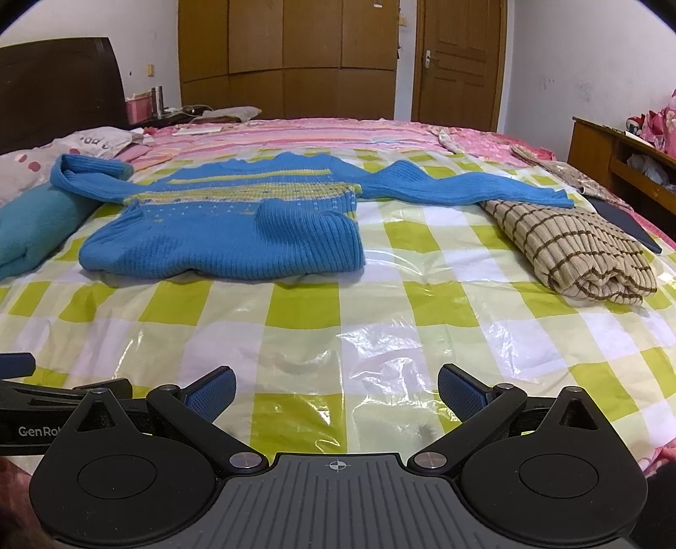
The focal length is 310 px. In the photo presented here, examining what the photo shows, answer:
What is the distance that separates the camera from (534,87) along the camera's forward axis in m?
1.900

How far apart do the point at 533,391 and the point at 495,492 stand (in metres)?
0.171

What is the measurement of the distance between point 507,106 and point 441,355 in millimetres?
3323

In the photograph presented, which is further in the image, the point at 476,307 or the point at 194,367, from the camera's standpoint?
the point at 476,307

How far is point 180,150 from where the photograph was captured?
833 mm

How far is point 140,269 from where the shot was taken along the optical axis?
0.838 ft

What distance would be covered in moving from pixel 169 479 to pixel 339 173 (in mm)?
472

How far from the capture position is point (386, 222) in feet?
1.168

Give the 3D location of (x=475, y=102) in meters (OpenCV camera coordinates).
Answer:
(1.318, -1.827, 2.426)

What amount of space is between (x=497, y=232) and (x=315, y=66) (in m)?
2.211

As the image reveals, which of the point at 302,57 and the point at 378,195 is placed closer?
the point at 378,195

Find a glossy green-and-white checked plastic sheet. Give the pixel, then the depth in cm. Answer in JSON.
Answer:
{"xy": [304, 337], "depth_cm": 21.6}

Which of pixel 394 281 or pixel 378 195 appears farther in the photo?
pixel 378 195

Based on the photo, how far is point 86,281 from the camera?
0.265 metres

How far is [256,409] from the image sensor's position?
17.3 centimetres

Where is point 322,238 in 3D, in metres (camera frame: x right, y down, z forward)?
(-0.013, -0.043, 0.254)

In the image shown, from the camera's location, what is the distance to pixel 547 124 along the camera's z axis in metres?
1.858

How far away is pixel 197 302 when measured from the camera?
24.1cm
